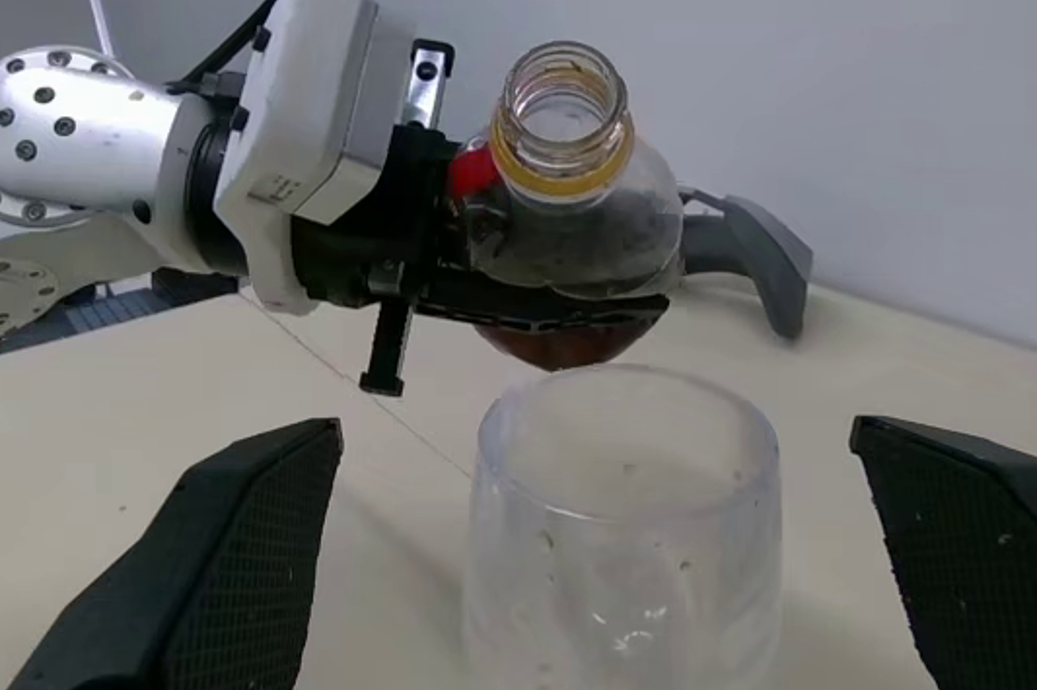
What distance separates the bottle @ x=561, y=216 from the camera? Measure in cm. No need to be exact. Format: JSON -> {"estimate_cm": 17}
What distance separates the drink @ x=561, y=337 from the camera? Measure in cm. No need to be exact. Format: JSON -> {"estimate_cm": 22}
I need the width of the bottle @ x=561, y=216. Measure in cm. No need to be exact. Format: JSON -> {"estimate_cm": 5}
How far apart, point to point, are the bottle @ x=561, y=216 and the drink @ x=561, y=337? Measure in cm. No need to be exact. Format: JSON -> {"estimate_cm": 6}
